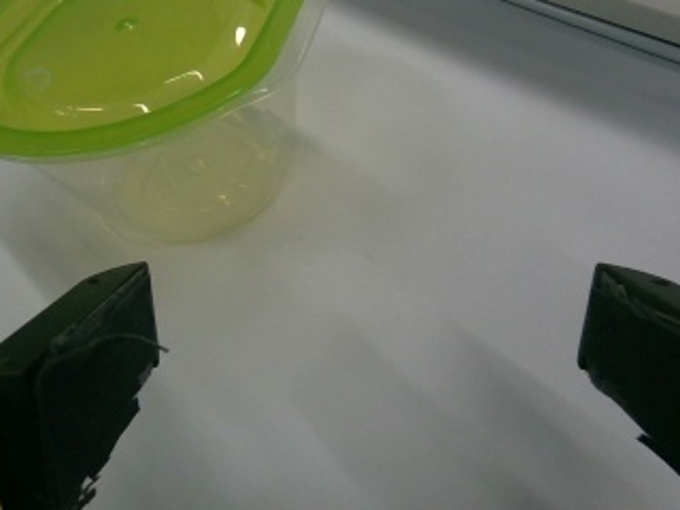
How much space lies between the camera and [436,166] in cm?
16.6

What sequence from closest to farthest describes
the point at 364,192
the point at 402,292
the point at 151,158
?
1. the point at 402,292
2. the point at 364,192
3. the point at 151,158

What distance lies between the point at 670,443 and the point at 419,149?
12.3 cm

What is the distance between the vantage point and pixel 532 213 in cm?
15.1

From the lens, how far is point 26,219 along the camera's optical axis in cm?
17.6

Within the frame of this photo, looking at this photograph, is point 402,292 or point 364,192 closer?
point 402,292

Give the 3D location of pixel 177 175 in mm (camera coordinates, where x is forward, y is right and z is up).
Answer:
(179, -64, 31)

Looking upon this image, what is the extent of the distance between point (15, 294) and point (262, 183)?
3.77 inches

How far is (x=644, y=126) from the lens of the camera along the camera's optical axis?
0.164 meters

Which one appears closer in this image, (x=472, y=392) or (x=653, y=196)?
(x=472, y=392)

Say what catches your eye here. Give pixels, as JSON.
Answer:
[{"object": "container", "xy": [151, 96]}]

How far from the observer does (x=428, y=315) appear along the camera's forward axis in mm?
138

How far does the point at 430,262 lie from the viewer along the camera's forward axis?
0.481ft

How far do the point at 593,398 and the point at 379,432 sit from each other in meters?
0.056

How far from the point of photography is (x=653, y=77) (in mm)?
175

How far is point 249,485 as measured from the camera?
0.391 feet

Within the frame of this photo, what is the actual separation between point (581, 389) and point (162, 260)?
0.442ft

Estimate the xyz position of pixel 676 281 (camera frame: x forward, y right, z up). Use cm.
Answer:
(13.4, 9.6, -0.8)
